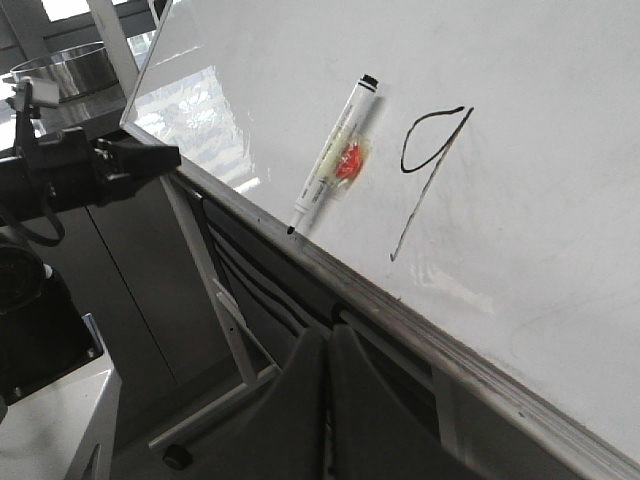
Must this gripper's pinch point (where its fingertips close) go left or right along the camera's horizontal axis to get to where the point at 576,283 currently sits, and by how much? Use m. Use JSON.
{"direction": "right", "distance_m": 0.124}

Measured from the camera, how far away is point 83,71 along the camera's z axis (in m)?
1.073

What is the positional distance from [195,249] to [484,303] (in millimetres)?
868

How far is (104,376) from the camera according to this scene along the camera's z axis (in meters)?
0.481

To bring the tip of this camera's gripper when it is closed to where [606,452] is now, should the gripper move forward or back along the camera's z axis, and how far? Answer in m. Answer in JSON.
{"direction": "forward", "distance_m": 0.099}

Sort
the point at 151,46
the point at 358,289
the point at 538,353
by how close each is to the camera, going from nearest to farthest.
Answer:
1. the point at 538,353
2. the point at 358,289
3. the point at 151,46

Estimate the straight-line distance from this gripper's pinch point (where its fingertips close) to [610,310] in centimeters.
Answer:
17.5

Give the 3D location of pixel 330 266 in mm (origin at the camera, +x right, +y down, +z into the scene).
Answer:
(5, 28, 375)

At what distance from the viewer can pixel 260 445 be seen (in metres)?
0.068

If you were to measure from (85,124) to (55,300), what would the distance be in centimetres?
59.2

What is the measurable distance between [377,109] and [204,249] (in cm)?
77.0

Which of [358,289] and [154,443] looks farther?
[154,443]

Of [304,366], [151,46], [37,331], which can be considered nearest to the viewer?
[304,366]

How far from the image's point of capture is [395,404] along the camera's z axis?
78 mm

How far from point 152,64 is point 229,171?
1.300 ft

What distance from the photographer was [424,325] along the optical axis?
30.0 centimetres

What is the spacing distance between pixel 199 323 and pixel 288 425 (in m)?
1.291

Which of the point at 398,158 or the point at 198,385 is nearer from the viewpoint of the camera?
the point at 398,158

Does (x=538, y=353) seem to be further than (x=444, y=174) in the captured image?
No

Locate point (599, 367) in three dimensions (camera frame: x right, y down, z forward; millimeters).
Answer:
(127, 64, 228)

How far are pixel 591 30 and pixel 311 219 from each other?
233mm

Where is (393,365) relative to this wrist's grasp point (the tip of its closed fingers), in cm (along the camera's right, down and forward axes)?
(5.2, 7.1, 25.6)

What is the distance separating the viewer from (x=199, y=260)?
1080mm

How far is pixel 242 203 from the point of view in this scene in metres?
0.501

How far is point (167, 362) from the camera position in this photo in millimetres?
1301

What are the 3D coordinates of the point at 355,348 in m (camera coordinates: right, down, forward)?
(0.006, 0.024, 0.099)

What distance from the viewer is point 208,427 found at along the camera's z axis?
1365mm
